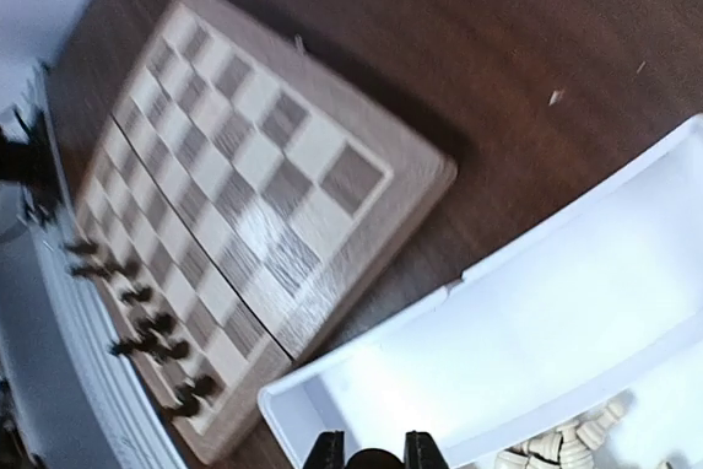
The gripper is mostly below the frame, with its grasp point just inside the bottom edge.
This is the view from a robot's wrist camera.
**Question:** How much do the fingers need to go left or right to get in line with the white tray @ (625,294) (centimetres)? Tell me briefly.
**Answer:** That's 12.5 centimetres right.

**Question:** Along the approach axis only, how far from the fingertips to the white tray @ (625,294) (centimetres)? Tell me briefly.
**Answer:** 8.8 centimetres.

